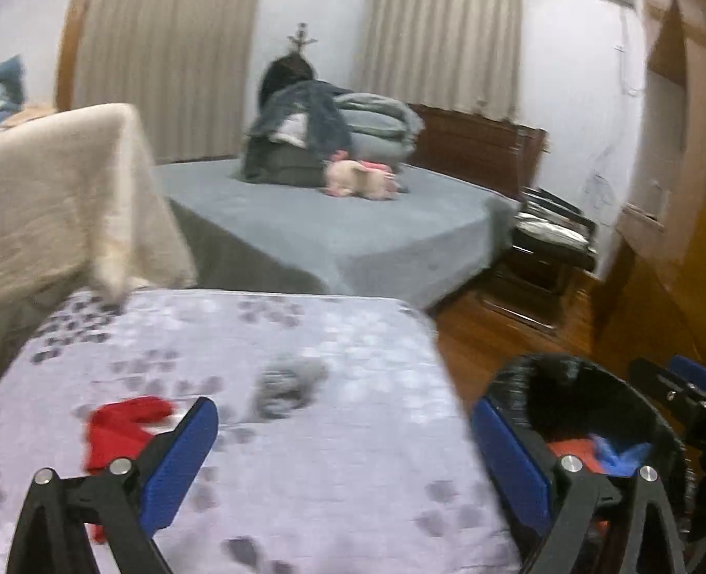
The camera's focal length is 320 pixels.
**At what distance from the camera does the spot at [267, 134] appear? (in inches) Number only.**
50.1

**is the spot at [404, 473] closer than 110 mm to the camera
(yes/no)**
no

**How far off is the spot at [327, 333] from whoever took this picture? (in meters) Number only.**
0.396

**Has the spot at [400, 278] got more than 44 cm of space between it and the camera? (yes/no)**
yes

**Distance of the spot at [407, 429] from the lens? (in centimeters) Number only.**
27.8

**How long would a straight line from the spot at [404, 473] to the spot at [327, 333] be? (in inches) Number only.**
8.0

